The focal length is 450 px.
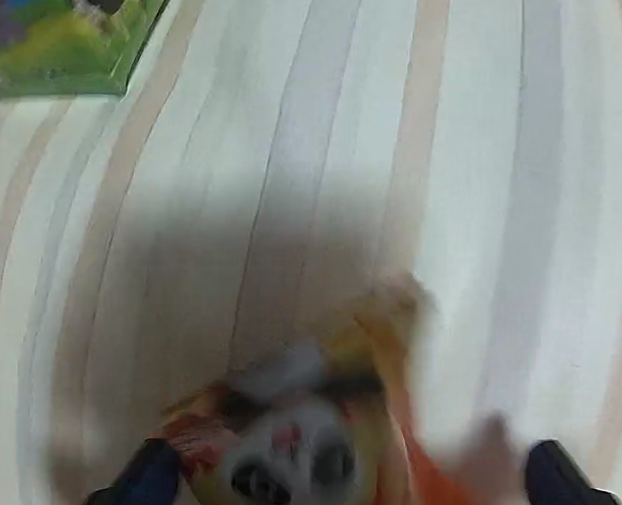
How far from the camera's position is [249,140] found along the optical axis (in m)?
0.161

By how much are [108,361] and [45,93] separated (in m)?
0.124

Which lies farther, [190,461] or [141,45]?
[141,45]

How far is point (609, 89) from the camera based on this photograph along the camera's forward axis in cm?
16.5

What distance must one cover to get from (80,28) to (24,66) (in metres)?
0.042

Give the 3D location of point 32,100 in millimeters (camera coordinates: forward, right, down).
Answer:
(173, -130, -75)

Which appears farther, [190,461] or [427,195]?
[427,195]

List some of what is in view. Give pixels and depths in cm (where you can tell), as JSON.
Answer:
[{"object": "striped blanket", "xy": [427, 115], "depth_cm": 16.0}, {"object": "orange panda-print snack packet", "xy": [311, 480]}]

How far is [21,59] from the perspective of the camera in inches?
5.76

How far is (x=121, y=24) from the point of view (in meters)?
0.153

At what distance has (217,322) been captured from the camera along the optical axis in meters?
0.148

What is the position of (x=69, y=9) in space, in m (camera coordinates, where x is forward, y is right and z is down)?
(0.121, -0.082, -0.085)

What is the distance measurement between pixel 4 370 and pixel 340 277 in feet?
0.461

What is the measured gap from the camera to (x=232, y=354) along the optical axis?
14.5 cm

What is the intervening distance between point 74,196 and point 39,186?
20mm

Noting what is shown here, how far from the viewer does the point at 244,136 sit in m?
0.162

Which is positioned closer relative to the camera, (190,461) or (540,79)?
(190,461)

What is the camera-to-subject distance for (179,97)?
0.552 feet
